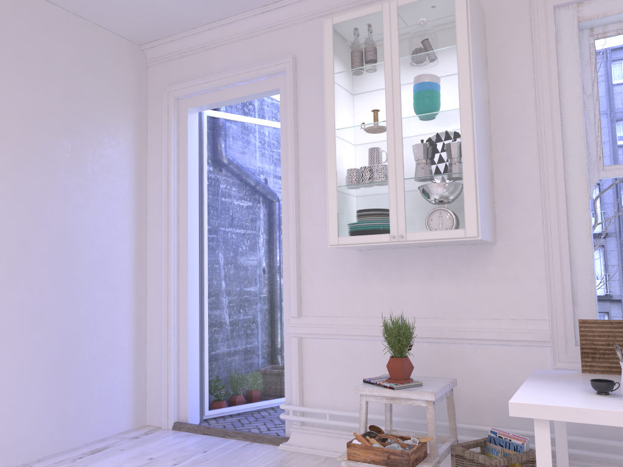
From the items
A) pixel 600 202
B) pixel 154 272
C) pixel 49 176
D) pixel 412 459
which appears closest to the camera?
pixel 412 459

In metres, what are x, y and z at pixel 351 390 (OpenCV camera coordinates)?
(0.25, 0.95, 3.27)

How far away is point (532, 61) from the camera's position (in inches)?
114

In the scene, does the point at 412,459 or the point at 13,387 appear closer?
the point at 412,459

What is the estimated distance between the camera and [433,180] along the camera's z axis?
2.70 meters

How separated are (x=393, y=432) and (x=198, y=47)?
9.84ft

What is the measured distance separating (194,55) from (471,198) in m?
2.50

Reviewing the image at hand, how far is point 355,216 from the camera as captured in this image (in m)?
2.90

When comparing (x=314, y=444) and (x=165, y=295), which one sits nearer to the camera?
(x=314, y=444)

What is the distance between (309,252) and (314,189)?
41 centimetres

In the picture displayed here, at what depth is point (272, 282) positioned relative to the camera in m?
4.56

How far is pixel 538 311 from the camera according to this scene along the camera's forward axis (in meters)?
2.79

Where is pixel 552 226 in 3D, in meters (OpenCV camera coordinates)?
(1.24, -0.04, 2.78)

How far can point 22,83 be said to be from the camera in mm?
3365

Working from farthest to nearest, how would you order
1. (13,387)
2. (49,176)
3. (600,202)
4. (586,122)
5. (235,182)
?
(600,202), (235,182), (49,176), (13,387), (586,122)

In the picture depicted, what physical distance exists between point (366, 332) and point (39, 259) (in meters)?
2.09

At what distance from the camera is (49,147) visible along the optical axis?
11.5ft

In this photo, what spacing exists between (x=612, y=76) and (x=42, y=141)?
3.37m

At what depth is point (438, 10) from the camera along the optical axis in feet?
9.01

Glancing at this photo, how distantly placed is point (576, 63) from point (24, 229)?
330cm

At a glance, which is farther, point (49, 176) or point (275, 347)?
point (275, 347)

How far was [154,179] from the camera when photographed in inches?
165

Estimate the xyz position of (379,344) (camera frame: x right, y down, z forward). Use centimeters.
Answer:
(40, 66, 320)
